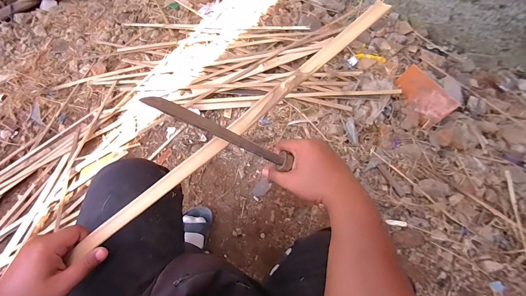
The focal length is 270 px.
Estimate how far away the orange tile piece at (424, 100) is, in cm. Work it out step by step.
Edge pixels: (406, 69), (444, 117)
Physical span ≈ 21.0 cm
Span in the image = √((444 - 406)² + (117 - 69)²) = 61 px
Distance from the camera = focal length · physical span / span in the image = 270 · 21.0 / 61 = 93.0 cm
